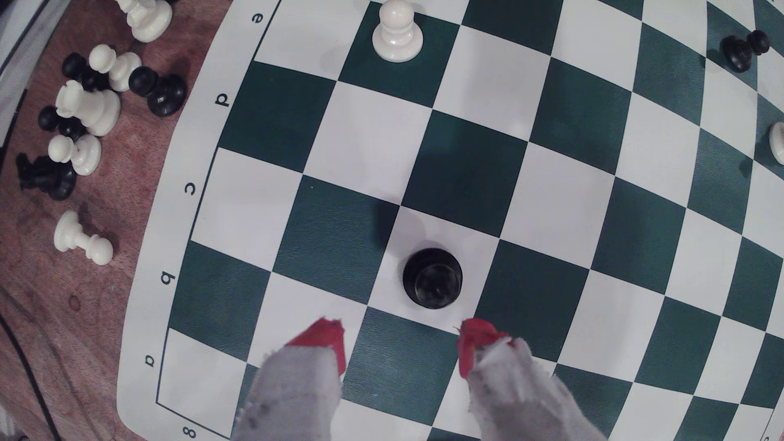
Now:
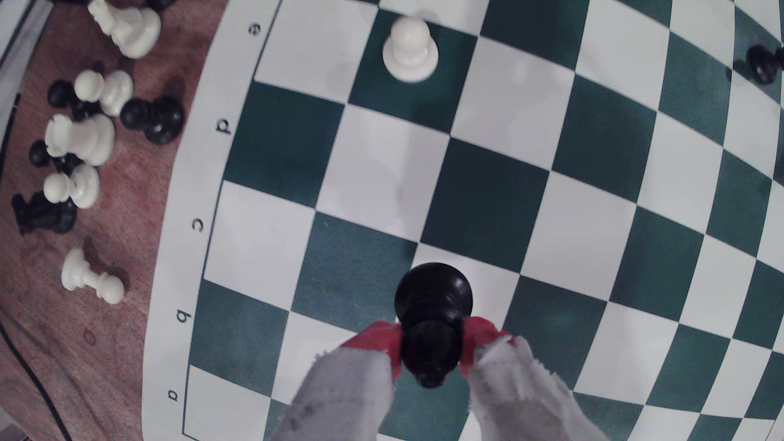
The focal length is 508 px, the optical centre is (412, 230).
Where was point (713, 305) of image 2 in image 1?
[699, 280]
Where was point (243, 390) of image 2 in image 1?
[220, 354]
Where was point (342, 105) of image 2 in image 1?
[333, 83]
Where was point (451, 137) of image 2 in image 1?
[433, 110]
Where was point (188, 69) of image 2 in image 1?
[194, 51]
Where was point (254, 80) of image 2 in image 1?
[254, 60]
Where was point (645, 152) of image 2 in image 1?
[620, 127]
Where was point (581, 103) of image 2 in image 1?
[557, 84]
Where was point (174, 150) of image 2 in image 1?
[174, 121]
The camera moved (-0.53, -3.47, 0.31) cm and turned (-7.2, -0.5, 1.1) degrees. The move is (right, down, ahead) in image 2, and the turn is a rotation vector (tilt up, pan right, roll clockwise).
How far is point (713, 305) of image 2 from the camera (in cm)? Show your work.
Same point in image 1: (699, 280)
Lens distortion: too large to triangulate
Depth by eye ≈ 17.5 cm
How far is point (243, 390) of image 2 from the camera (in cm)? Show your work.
Same point in image 1: (220, 354)
Lens distortion: too large to triangulate
Depth by eye ≈ 17.9 cm
